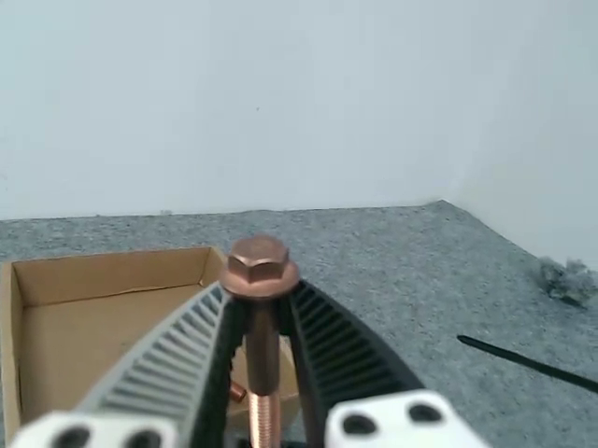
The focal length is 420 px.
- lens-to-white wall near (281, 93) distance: 22.9 inches.
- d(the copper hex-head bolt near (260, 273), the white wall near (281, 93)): 19.8 inches.
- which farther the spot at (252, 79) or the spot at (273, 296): The spot at (252, 79).
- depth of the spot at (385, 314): 19.2 inches.
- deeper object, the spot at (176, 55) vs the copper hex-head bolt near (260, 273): The spot at (176, 55).
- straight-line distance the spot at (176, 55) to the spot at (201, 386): 19.0 inches.
